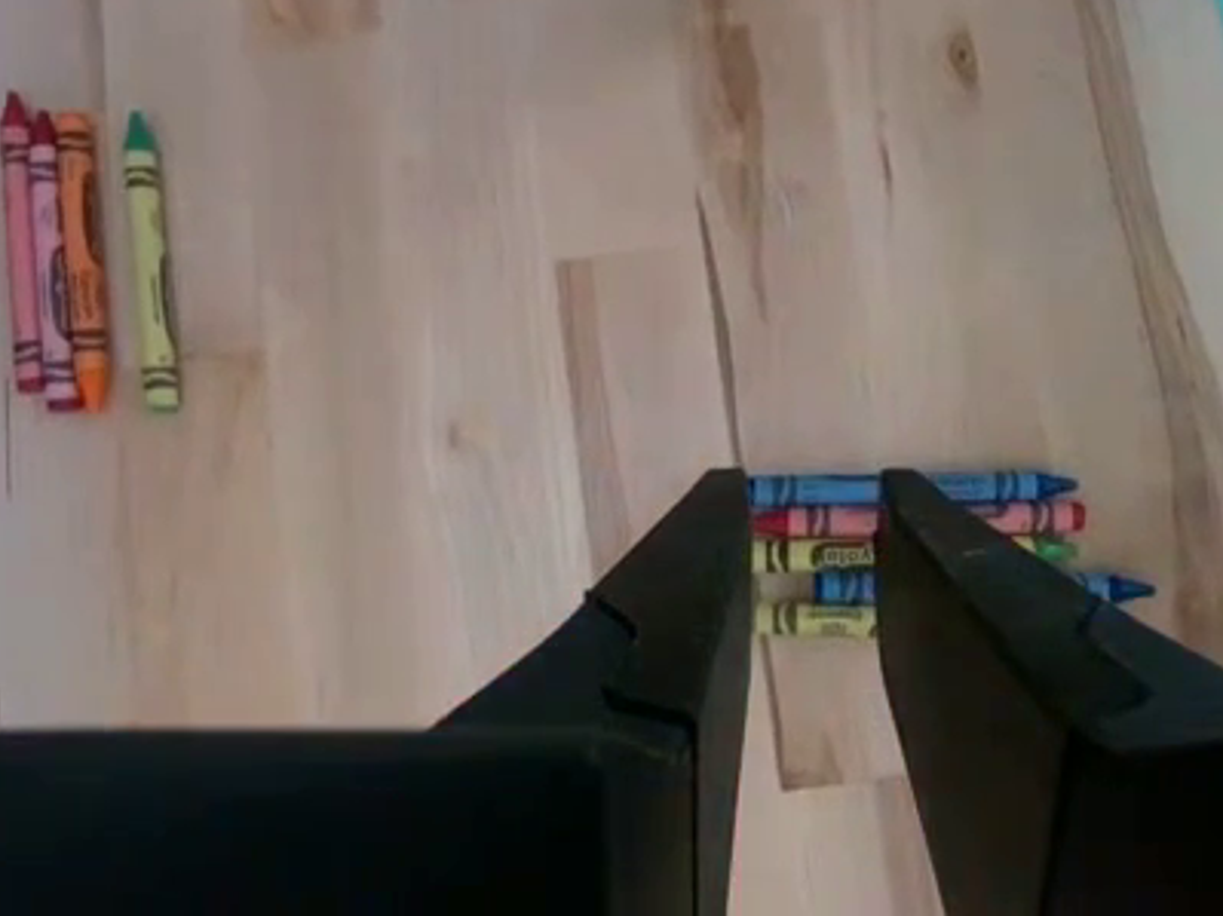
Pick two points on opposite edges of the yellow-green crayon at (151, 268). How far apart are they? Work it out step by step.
True size: about 8.9 cm
Edge pixels: (138, 114), (163, 407)
Size in pixels = sqrt((163 - 138)^2 + (407 - 114)^2) = 294 px
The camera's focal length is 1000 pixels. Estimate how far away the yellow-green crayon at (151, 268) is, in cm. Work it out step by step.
Distance = focal length * true size / size in pixels = 1000 * 8.9 / 294 = 30.3 cm
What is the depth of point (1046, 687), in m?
0.065
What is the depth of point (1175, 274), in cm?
28.4
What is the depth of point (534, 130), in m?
0.295
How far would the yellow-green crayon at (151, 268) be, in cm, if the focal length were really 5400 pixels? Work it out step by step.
Distance = focal length * true size / size in pixels = 5400 * 8.9 / 294 = 163.5 cm
